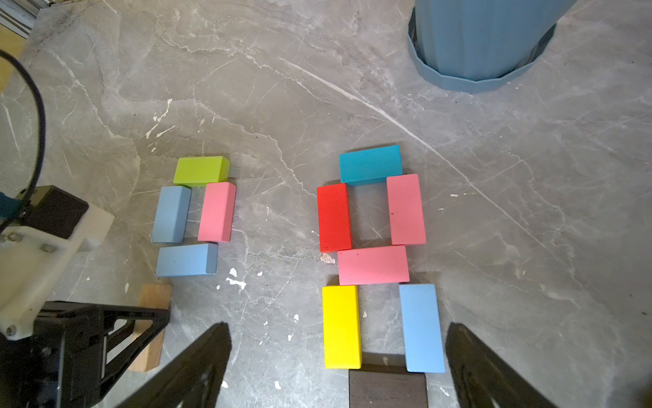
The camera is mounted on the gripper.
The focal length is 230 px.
**Question:** Along the hand's own axes, what displacement gets it to the lime green block near (198, 170)?
(a) left by 16 centimetres, up by 0 centimetres and forward by 19 centimetres (b) right by 16 centimetres, up by 0 centimetres and forward by 19 centimetres
**Answer:** a

**Question:** Of the sky blue side block near (422, 327) and the pink side block near (404, 191), which do my fingertips lie closer to?
(a) the sky blue side block (b) the pink side block
**Answer:** a

**Question:** The distance from the gripper fingertips to the pink crossbar block near (367, 265) is what?
(a) 16 centimetres (b) 8 centimetres (c) 5 centimetres (d) 11 centimetres
**Answer:** d

